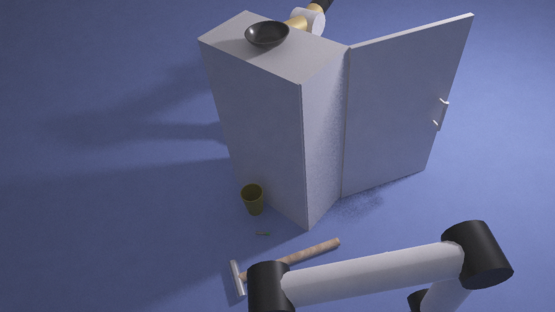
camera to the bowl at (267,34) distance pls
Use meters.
0.846
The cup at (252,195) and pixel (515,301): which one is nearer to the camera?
pixel (515,301)
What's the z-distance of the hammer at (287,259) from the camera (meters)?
1.038
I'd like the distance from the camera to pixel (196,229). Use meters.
1.161
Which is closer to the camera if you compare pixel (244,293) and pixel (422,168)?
pixel (244,293)
